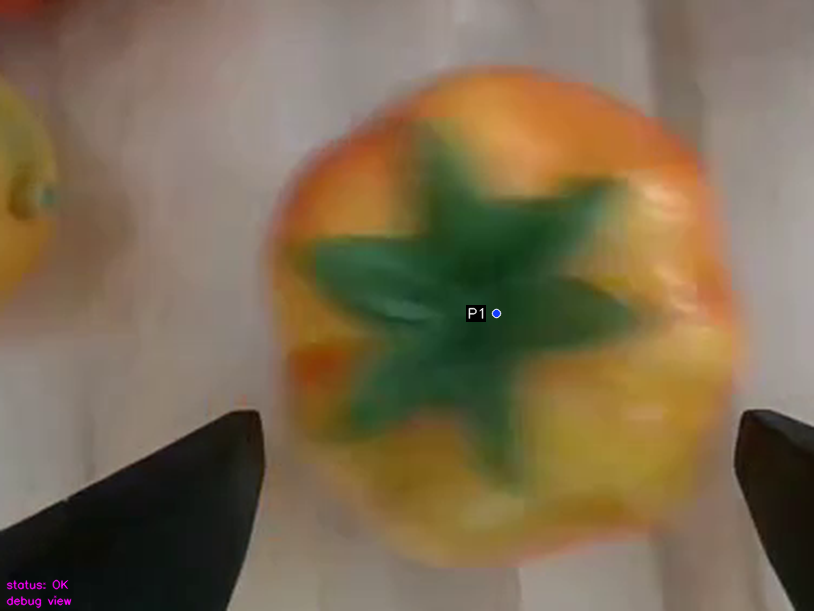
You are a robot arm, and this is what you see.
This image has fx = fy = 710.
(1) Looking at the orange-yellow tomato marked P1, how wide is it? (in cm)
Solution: Approx. 6.4 cm.
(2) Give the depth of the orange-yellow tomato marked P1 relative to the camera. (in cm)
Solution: Approx. 9.0 cm.
